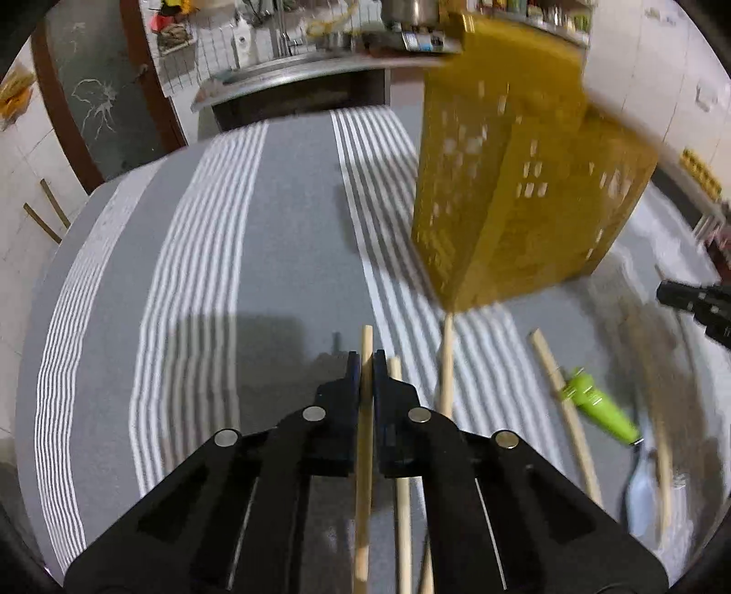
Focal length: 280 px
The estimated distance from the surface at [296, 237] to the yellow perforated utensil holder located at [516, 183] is 16.6 cm.
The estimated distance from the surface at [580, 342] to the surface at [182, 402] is 27.3 cm.
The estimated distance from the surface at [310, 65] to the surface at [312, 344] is 90.7 cm.
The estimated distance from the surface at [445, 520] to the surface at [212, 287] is 20.5 cm.
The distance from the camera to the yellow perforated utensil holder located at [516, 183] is 9.5 cm.
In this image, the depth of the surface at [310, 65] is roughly 66.5 cm.
